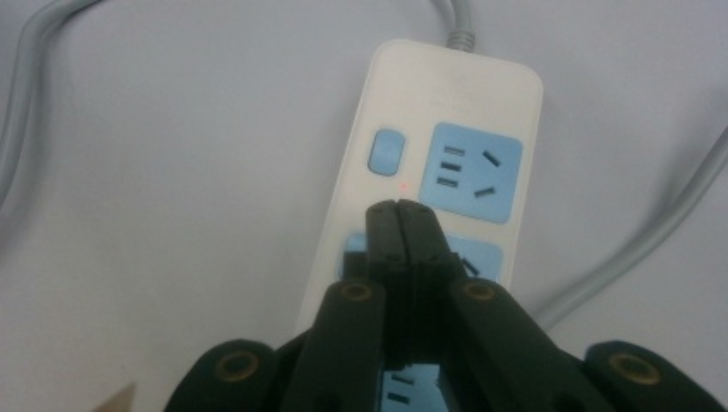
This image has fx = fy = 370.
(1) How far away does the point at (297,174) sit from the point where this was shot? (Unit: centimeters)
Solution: 17.4 cm or so.
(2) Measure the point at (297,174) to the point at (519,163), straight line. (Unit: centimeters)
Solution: Roughly 9.6 cm.
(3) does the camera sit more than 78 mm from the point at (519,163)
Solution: yes
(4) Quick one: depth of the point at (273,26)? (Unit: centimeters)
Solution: Roughly 19.0 cm from the viewpoint.
